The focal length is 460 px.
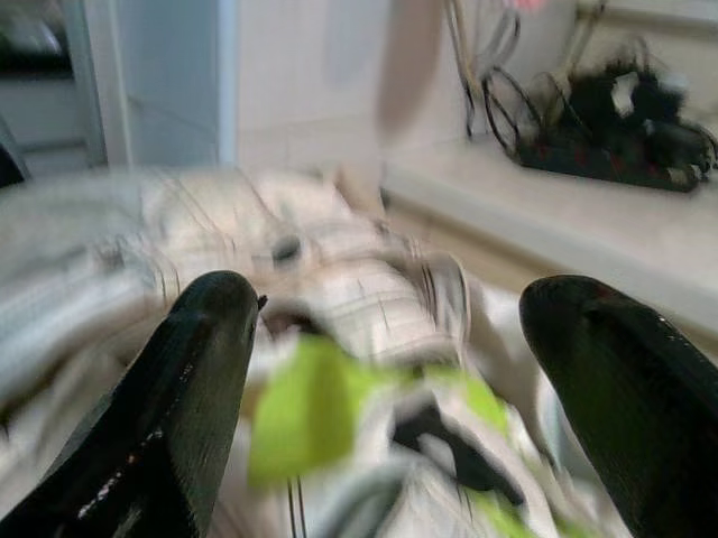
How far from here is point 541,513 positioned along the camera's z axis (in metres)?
0.212

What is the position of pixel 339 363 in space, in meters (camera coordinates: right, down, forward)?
(-0.008, 0.048, 0.216)

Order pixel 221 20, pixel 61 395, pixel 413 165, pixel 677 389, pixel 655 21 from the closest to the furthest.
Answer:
pixel 677 389, pixel 61 395, pixel 221 20, pixel 413 165, pixel 655 21

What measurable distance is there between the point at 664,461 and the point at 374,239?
0.207m

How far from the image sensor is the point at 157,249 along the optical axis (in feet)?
0.668

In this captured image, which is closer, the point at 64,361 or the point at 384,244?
the point at 64,361

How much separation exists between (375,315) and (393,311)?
0.011 m

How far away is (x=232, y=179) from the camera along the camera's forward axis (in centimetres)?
26.0

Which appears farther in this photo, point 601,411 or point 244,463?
point 244,463

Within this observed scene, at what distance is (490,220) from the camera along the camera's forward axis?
450 mm

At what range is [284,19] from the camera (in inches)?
12.69

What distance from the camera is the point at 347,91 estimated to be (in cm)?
41.4

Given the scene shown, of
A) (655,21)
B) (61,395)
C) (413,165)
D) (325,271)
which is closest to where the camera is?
(61,395)

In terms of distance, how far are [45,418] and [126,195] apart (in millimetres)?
141

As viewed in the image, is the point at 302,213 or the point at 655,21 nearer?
the point at 302,213

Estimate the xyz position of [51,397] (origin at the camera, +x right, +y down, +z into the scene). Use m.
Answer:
(-0.100, 0.044, 0.148)

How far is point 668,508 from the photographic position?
0.209 feet

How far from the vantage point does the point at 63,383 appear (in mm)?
150

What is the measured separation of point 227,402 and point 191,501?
0.018 m

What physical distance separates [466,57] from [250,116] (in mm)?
336

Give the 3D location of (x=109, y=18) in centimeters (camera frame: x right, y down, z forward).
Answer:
(-19.3, -19.3, 35.5)

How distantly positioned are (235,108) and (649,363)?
1.036ft

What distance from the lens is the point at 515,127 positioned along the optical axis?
0.639 m
